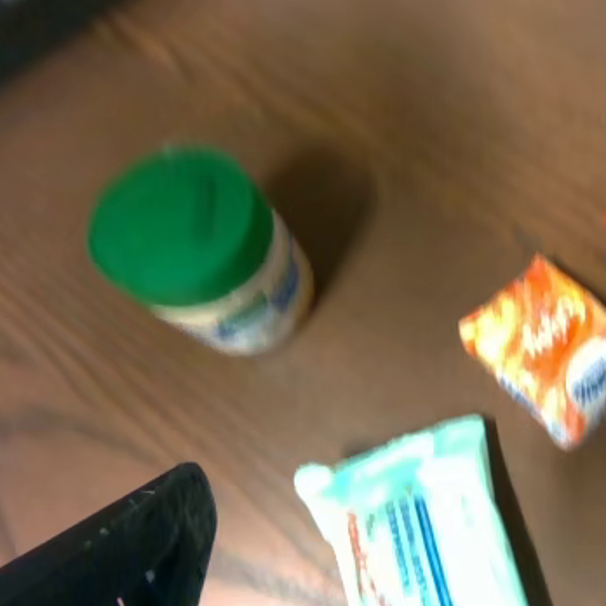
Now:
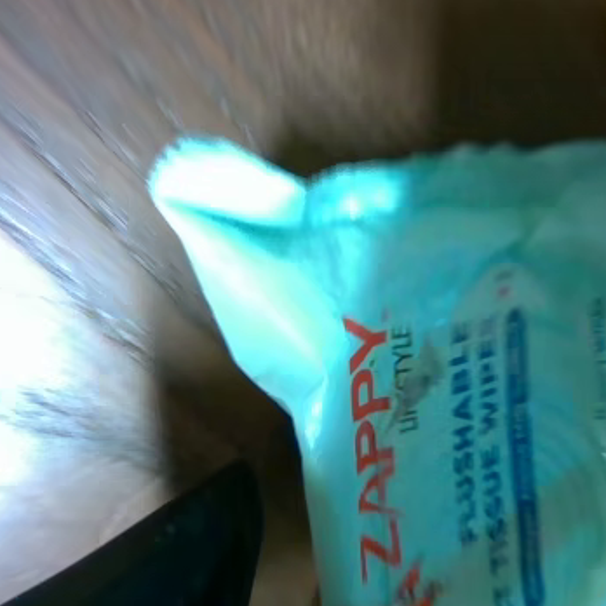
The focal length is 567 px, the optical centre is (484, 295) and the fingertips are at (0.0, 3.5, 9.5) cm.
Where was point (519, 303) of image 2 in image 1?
[420, 491]
